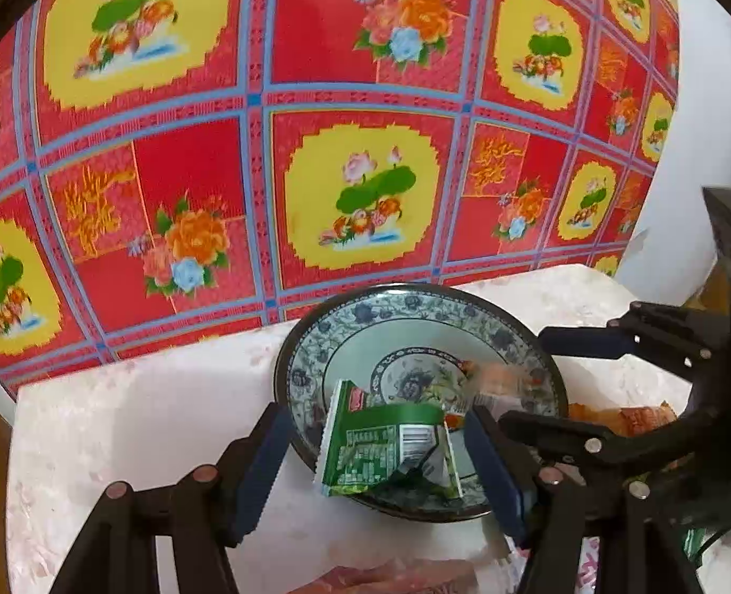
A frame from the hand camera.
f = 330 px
Using depth, how far is pixel column 482, row 85 from pixel column 258, row 144? Roughly is fine. Say it as you would aloud.
one hundred sixty-four millimetres
Which is more close to camera, pixel column 474, row 396 or pixel column 166, row 274?
pixel column 474, row 396
What's the length of the vector from pixel column 166, row 274 to pixel column 251, row 256? Roughly is fine. Say it as you would aloud.
sixty-two millimetres
Find the distance between pixel column 562, row 405 and the camera. Roughly is fine. Say it as you would aloud.
one hundred sixty-two millimetres
Which of pixel column 472, row 174 and pixel column 482, row 85 is at the greater distance from the camera?
pixel column 472, row 174
From this vantage point, how far off is pixel column 258, row 144? Roughly is fine. Say it as you would aloud.
one hundred seventy-one millimetres
Can you tell how far pixel column 251, row 256 is from the camera? Roughly is fine. Say it as you would aloud.
two hundred fourteen millimetres
